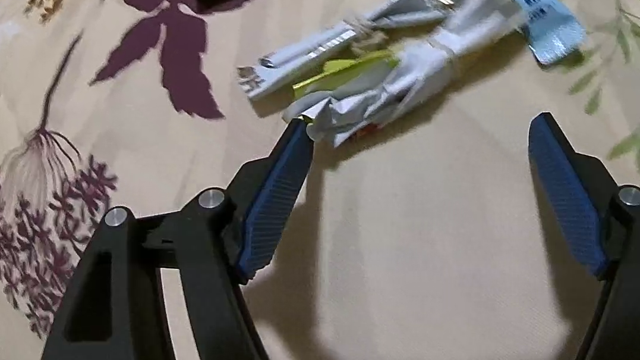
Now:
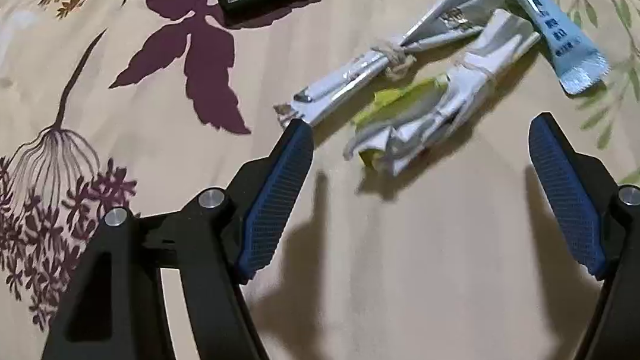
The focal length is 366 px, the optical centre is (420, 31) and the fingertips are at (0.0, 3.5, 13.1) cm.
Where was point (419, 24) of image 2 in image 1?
[393, 0]
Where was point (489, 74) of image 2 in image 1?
[452, 54]
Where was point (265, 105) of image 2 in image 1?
[238, 88]
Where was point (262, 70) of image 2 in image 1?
[234, 53]
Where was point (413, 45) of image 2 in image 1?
[383, 21]
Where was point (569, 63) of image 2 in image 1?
[542, 30]
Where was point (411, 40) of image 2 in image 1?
[382, 16]
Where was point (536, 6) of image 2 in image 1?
out of view
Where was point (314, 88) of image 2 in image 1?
[275, 58]
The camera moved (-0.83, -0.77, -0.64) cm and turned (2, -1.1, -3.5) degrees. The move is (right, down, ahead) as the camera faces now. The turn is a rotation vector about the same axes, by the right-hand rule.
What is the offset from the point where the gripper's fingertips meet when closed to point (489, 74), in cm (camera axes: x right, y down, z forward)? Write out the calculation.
In image 1: (452, 54)
Lens distortion: too large to triangulate
Depth: about 13.8 cm
Right of the camera = (x - centre x) * depth / focal length = (489 - 420) * 13.8 / 366 = 2.6 cm
Down from the camera = (y - centre y) * depth / focal length = (74 - 31) * 13.8 / 366 = 1.6 cm
Offset = (right, down, depth) - fingertips = (2.6, 1.6, 13.8) - (0.0, 3.5, 13.1) = (2.6, -1.9, 0.7) cm
Between the fingers? maybe
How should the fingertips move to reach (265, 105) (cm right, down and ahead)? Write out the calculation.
In image 1: (238, 88)
Lens distortion: too large to triangulate
Depth: about 14.5 cm
Right of the camera: about -6.7 cm
Down from the camera: about 3.2 cm
Offset = (right, down, depth) - fingertips = (-6.7, 3.2, 14.5) - (0.0, 3.5, 13.1) = (-6.7, -0.3, 1.4) cm
Between the fingers? no
